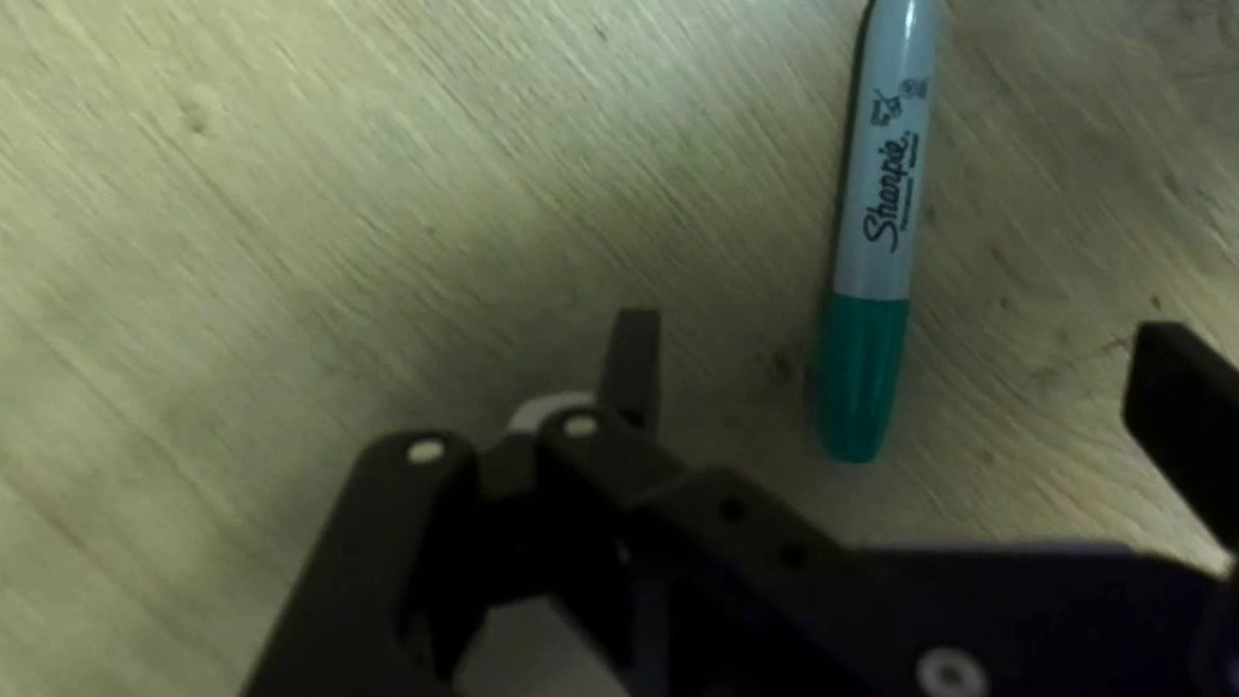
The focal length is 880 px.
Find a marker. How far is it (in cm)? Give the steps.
Location: (878, 219)
Edges: (836, 215), (917, 226)
Span in the image = √((917 - 836)² + (226 - 215)²) = 82 px
Actual span ≈ 2.2 cm
Depth = focal length · actual span / span in the image = 880 · 2.2 / 82 = 23.6 cm
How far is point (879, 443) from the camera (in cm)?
25.5
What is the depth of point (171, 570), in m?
0.269
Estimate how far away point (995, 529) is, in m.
0.273
